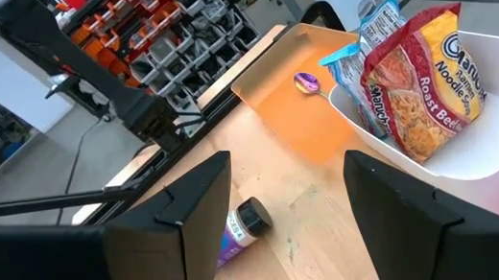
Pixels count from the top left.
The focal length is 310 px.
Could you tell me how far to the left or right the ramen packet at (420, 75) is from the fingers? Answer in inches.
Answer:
About 5.5 in to the right.
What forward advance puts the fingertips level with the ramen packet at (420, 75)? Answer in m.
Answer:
0.179 m or so.
